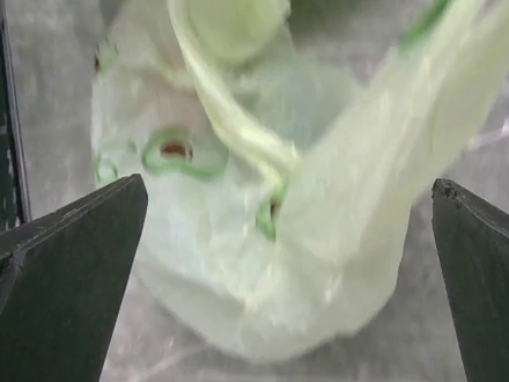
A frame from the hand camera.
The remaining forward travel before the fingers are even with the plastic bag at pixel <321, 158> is 0.047 m.
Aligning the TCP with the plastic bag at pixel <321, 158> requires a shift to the right.
